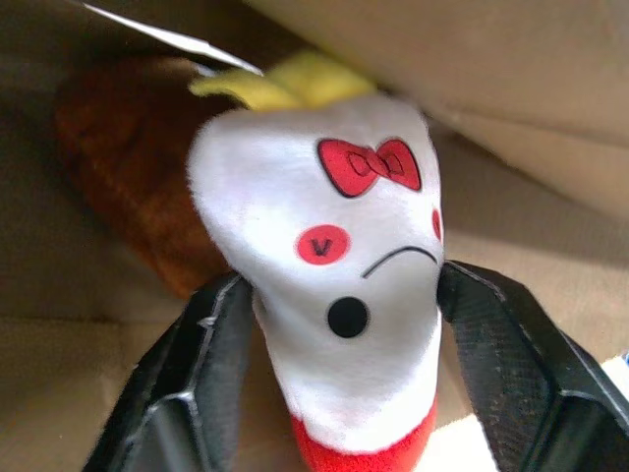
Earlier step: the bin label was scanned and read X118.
Prompt: Work out how far pixel (352, 150) is from the camera's viewpoint.
Response: Depth: 0.087 meters.

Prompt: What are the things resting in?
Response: They appear to be inside a brown cardboard box.

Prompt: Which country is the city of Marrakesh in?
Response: Marrakesh is in Morocco.

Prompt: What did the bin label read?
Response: It read X118.

Prompt: What's the distance from my viewpoint to the white plush toy at (324, 265)?
Response: It's about 0.086 meters away.

Prompt: Check whether the distance from the camera to pixel (470, 339) exceeds 0.04 meters.
Response: Yes

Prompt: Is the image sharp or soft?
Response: The image is somewhat soft and grainy, with little fine detail.

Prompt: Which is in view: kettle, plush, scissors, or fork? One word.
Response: Plush

